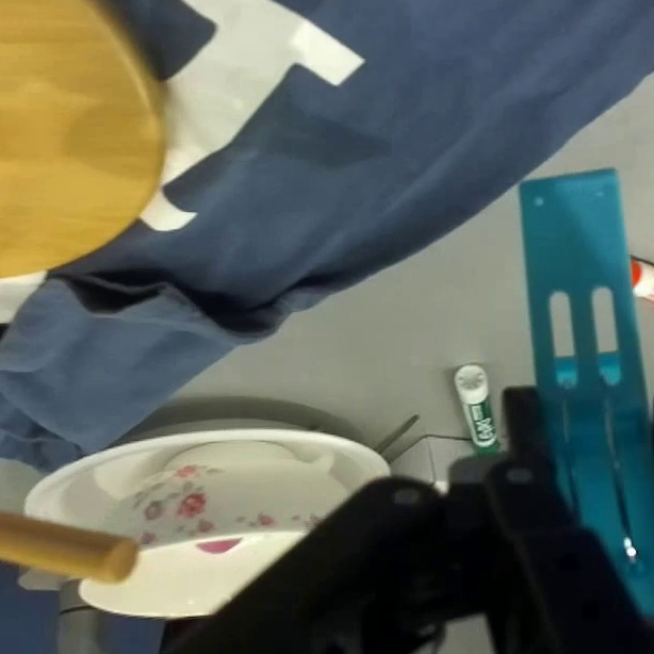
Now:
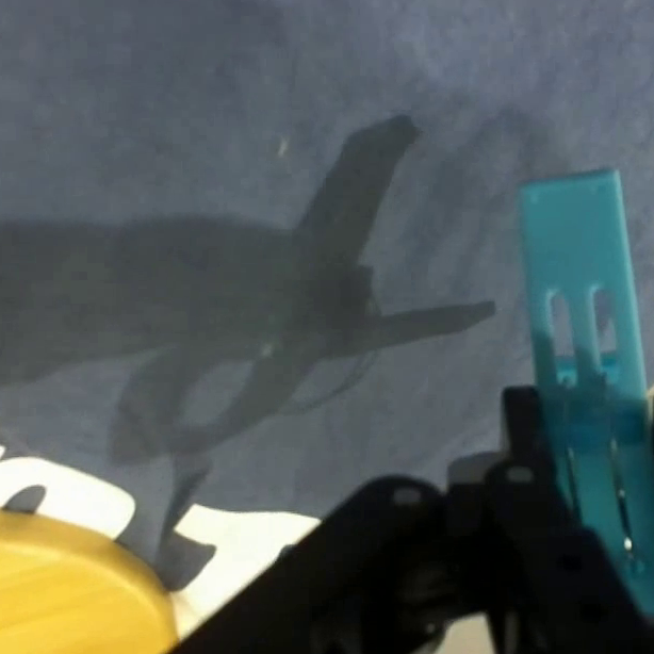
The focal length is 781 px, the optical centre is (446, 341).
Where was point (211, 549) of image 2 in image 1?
[207, 26]
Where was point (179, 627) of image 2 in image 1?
[165, 122]
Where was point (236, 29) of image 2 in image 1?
out of view
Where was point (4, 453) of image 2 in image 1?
out of view
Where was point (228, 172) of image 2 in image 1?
out of view
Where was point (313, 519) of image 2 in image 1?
[329, 32]
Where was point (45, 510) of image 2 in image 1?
out of view
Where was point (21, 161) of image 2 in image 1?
out of view
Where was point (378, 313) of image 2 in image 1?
out of view
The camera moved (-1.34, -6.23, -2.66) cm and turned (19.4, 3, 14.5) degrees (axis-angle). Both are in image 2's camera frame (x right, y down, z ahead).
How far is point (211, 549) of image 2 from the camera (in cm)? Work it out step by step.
Same point in image 1: (207, 26)
Lens distortion: small
With the camera's turn undone = (207, 26) rotated by (-19.4, -3, -14.5) degrees = (141, 371)
Parallax in y = 371 - 549 = -178 px
Pixels from centre = 371 - 341 = 30 px
Depth = (focal length * move down - pixels from centre * move ahead) / parallax = (781 * (-6.23) - 30 * (-2.66)) / (-178) = (-4865.63 - (-79.8)) / (-178) = -4785.83 / (-178) = 26.9 cm
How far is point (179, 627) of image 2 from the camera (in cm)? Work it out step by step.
Same point in image 1: (165, 122)
Lens distortion: small
With the camera's turn undone = (165, 122) rotated by (-19.4, -3, -14.5) degrees = (112, 470)
Parallax in y = 470 - 627 = -157 px
Pixels from centre = 470 - 341 = 129 px
Depth = (focal length * move down - pixels from centre * move ahead) / parallax = (781 * (-6.23) - 129 * (-2.66)) / (-157) = (-4865.63 - (-343.14)) / (-157) = -4522.49 / (-157) = 28.8 cm
